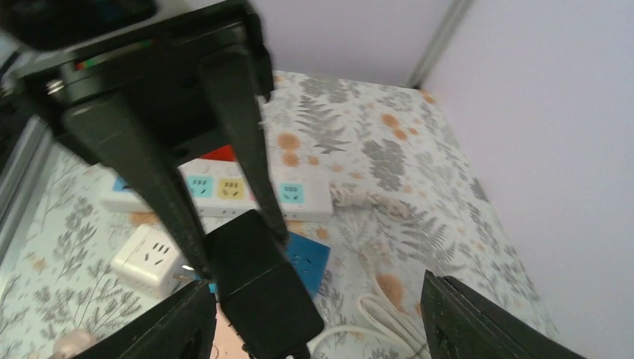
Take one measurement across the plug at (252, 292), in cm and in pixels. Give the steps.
Actual span ≈ 2.6 cm
Endpoints: (222, 310), (294, 270)
Span in the image = √((294 − 222)² + (310 − 270)²) = 82 px
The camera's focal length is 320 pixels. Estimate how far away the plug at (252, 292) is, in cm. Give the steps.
Distance = focal length × actual span ÷ span in the image = 320 × 2.6 ÷ 82 = 10.1 cm
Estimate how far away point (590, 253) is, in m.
0.437
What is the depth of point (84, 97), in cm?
11.5
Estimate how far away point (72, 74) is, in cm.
11.8
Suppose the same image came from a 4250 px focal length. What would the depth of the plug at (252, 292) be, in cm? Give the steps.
Distance = focal length × actual span ÷ span in the image = 4250 × 2.6 ÷ 82 = 134.8 cm
